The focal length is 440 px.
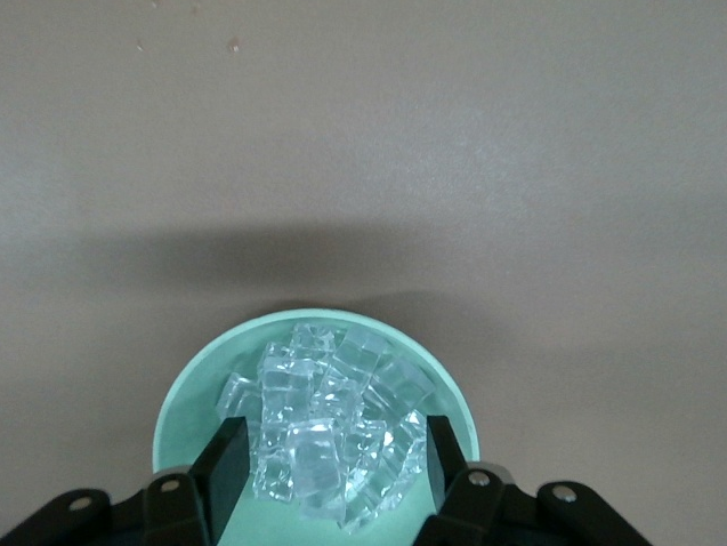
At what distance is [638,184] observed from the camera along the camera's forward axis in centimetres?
21.7

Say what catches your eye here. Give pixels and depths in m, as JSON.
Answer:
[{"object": "ice", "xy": [329, 411], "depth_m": 0.209}, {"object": "bowl", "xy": [186, 393], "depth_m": 0.186}]

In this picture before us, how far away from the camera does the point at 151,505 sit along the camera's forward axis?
10.4cm

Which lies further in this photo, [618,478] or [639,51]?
[618,478]

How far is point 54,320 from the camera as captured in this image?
229mm

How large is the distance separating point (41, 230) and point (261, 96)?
13.1 centimetres

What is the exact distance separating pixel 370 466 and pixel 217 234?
0.449ft

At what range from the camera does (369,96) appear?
0.213 m

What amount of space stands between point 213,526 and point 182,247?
0.142 metres

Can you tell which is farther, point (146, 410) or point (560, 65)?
point (146, 410)

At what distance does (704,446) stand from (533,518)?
199mm

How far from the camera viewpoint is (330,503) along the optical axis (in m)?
0.215

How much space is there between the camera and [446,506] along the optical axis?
99 mm

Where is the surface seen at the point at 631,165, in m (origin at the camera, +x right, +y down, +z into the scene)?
(0.132, -0.053, 0.216)

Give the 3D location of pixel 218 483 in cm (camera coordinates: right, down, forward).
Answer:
(-4.1, 6.0, 12.4)

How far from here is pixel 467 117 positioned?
8.40 inches

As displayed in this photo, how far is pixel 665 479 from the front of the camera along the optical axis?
0.238 m

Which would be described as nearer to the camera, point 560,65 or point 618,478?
point 560,65
